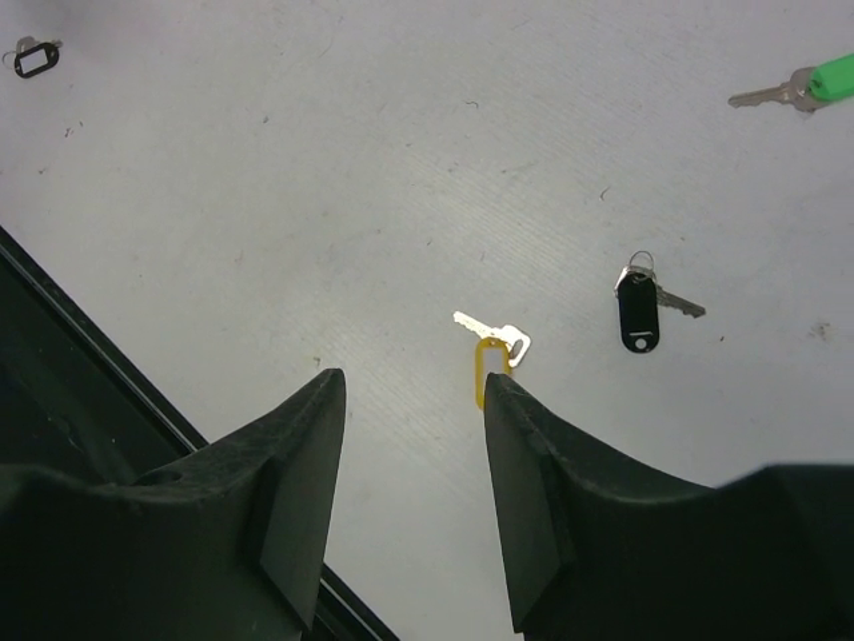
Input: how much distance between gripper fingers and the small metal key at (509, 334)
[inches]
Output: 7.9 in
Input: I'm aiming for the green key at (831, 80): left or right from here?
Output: right
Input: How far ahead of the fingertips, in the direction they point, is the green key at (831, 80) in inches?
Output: 8.4 in
